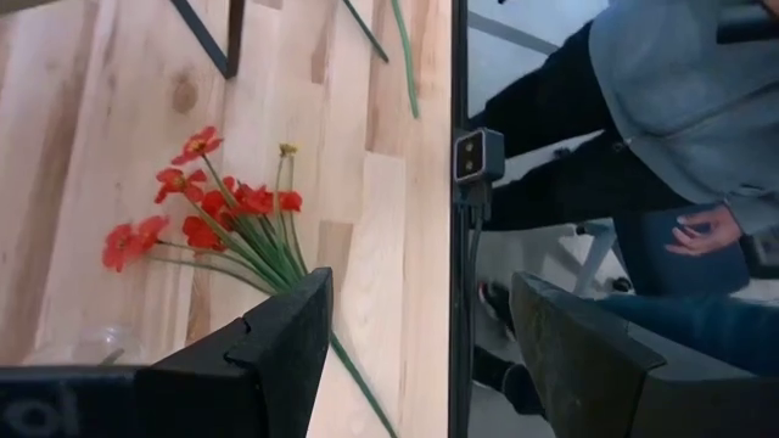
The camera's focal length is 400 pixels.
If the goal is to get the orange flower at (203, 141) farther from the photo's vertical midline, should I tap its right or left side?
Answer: right
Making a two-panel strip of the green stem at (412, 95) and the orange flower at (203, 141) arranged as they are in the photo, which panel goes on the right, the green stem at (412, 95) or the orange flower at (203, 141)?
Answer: the green stem
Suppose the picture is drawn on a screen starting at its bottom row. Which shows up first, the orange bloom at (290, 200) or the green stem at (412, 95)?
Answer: the orange bloom
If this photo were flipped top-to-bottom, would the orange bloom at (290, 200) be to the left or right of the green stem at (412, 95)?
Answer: left
